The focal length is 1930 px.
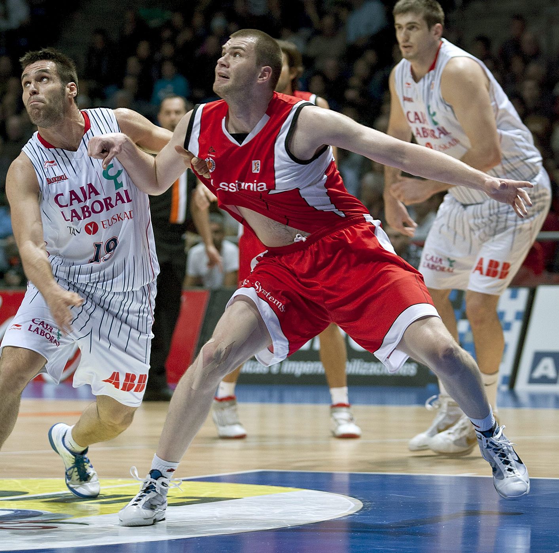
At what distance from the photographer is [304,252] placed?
7754 millimetres

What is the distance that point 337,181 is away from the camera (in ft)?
25.7

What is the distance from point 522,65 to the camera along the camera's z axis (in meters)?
26.2

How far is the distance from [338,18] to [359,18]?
3.64ft

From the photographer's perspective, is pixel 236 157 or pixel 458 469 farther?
pixel 458 469

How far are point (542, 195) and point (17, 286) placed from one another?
13.3 m

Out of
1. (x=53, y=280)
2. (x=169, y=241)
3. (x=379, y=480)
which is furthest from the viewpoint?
(x=169, y=241)

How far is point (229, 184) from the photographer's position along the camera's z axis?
25.0 ft

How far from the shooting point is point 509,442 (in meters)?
7.61

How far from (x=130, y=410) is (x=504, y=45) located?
18791 millimetres

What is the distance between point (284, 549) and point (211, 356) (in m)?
1.28

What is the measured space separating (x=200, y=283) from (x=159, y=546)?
1764 cm

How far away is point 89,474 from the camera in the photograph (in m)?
8.54

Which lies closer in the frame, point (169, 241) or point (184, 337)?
point (169, 241)

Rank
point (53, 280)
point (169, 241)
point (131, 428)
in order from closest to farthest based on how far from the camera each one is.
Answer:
point (53, 280) < point (131, 428) < point (169, 241)

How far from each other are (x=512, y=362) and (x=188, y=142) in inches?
488

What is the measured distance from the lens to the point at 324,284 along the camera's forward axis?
7.60 metres

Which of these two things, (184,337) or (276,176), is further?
(184,337)

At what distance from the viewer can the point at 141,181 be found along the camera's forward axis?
837cm

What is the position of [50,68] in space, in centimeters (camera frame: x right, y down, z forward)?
(-98, -89, 823)

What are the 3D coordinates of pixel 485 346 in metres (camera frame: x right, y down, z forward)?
(1.21, 0.41, 11.37)

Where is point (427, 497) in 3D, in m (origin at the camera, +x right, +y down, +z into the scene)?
(0.63, 0.95, 8.25)

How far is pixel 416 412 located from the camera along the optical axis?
631 inches
